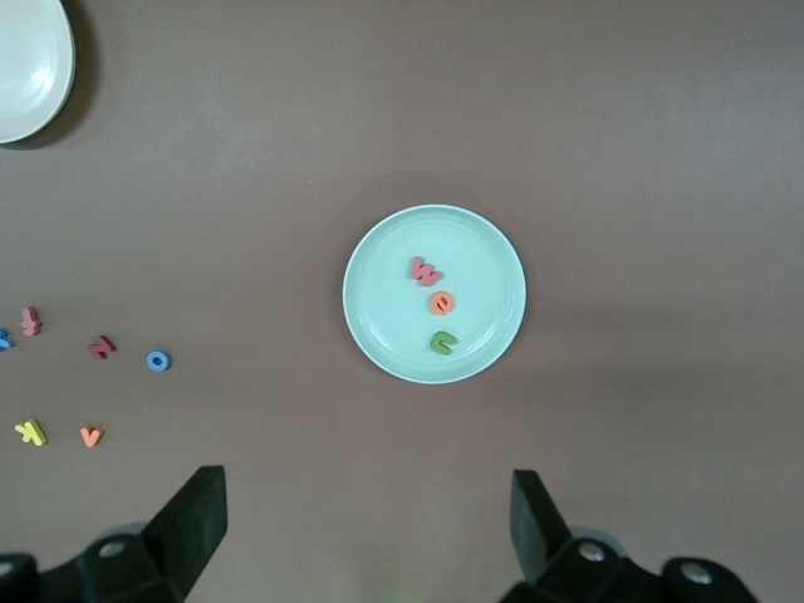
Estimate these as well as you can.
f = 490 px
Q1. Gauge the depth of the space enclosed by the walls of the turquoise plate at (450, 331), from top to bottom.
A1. 2 centimetres.

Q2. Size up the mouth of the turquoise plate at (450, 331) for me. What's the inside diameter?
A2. 19 centimetres.

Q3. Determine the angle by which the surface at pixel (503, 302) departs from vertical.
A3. 63 degrees.

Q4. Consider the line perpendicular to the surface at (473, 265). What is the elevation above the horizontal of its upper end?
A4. 86 degrees.

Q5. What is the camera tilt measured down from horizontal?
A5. 78 degrees.

